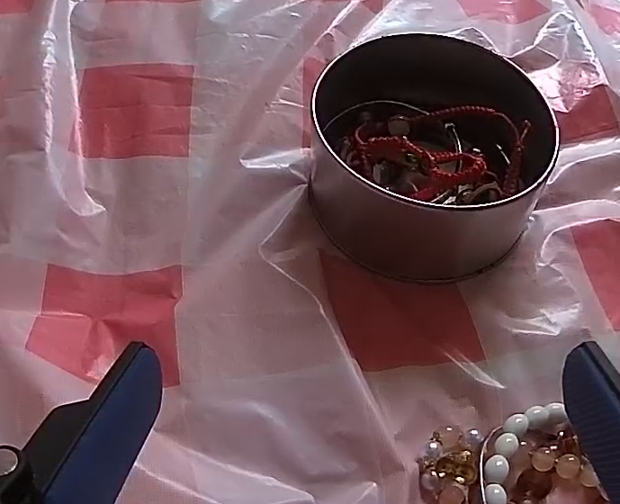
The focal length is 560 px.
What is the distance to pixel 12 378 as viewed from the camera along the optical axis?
0.499 ft

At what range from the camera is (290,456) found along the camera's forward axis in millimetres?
159

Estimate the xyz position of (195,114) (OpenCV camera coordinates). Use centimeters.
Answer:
(-5.3, -6.1, 24.3)

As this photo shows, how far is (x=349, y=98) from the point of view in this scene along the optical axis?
23.0cm

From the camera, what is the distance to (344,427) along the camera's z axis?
0.165 m

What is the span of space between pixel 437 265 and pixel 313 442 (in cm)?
8.2

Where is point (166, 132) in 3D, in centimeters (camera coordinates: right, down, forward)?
(-6.5, -5.2, 23.7)

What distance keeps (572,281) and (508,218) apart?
4.8cm

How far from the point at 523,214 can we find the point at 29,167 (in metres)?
0.199

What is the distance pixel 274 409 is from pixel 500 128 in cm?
13.7

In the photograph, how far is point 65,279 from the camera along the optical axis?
19.8 cm

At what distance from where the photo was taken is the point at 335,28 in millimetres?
280

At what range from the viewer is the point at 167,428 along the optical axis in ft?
0.534

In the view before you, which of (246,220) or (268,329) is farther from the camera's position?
(246,220)

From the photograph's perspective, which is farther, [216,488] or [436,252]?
[436,252]

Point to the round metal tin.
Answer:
(433, 172)

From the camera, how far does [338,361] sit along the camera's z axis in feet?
0.591

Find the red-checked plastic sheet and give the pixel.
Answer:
(22, 118)

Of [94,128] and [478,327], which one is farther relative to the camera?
[94,128]
